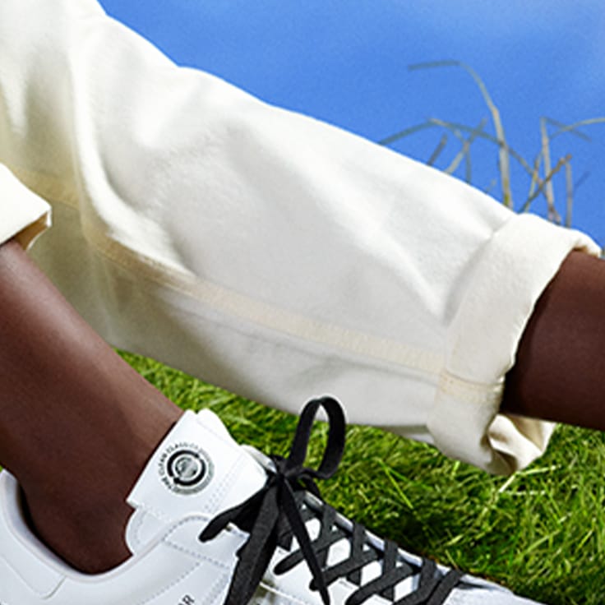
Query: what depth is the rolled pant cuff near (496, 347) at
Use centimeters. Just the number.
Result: 93.7
